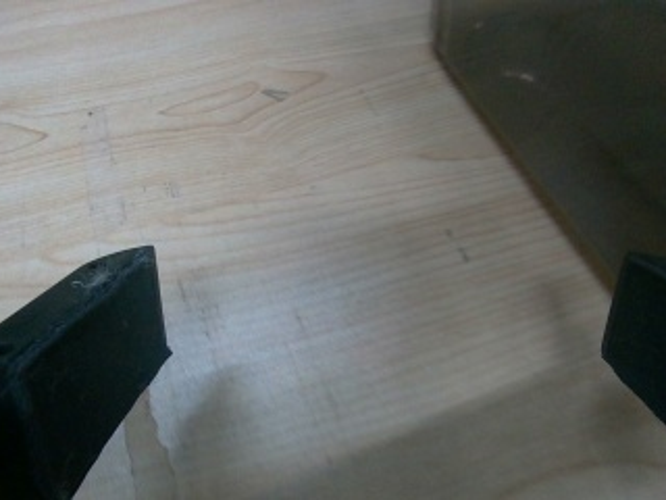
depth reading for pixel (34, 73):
173mm
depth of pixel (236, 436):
106mm
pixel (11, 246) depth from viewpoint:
133mm
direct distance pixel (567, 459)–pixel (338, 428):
54mm
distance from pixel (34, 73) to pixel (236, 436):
158mm
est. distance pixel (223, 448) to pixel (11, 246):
88mm
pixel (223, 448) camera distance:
104mm
